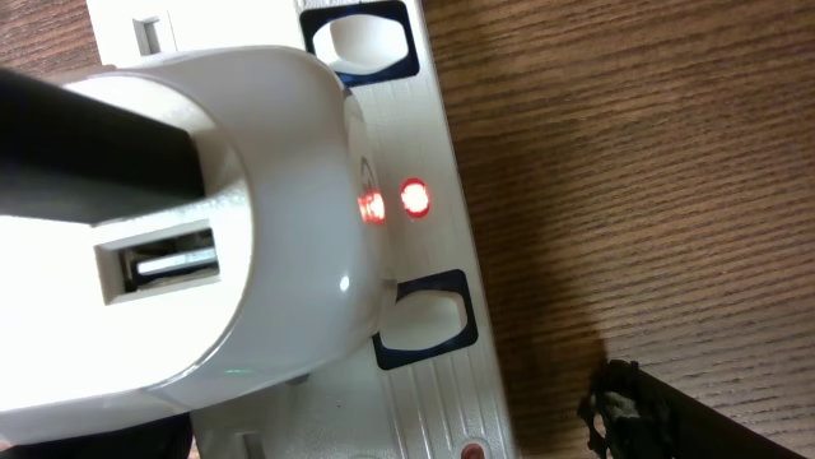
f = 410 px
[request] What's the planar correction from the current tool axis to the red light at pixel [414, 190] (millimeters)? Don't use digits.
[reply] Two millimetres right, forty-four millimetres up
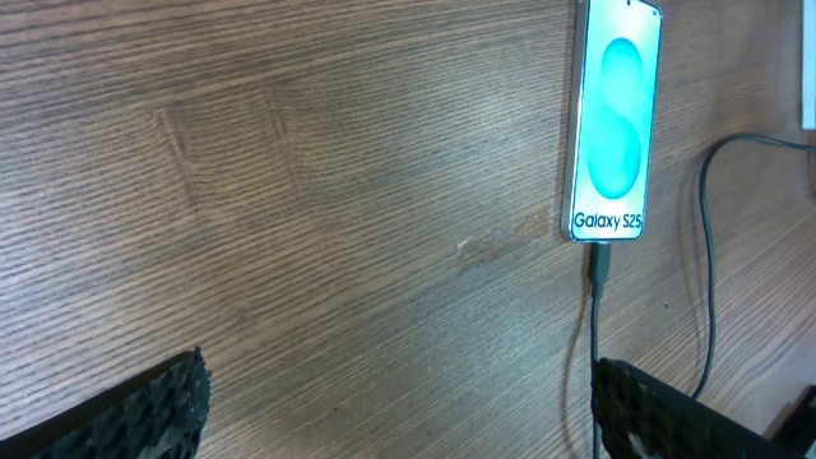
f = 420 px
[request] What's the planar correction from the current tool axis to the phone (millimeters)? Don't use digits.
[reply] One hundred twenty millimetres right, seventy-four millimetres up
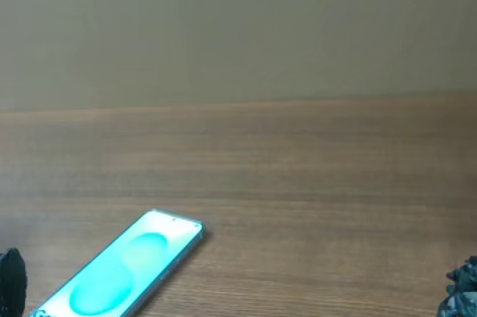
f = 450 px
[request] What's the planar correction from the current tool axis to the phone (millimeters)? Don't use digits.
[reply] One hundred thirteen millimetres left, one hundred ninety-five millimetres down
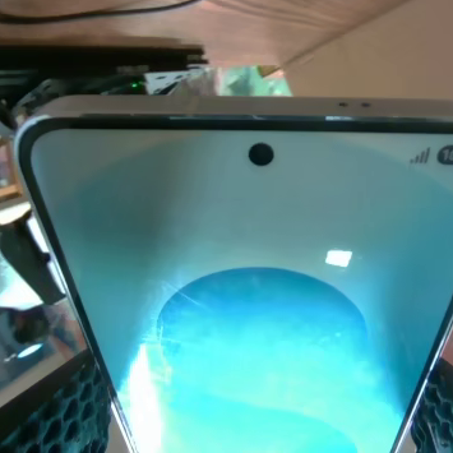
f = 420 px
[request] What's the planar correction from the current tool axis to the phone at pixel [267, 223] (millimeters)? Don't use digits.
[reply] Two millimetres right, forty-three millimetres up
